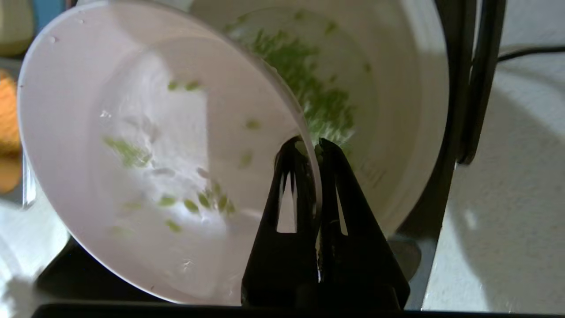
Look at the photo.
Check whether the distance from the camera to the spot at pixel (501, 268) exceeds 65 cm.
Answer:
No
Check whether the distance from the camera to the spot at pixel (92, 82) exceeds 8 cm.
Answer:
Yes
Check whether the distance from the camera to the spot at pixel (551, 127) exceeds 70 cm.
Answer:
No
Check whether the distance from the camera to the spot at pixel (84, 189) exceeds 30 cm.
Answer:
No
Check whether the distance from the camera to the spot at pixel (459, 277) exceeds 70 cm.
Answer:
No
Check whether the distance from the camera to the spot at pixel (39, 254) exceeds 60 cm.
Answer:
No
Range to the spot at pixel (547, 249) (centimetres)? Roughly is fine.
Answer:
29 cm
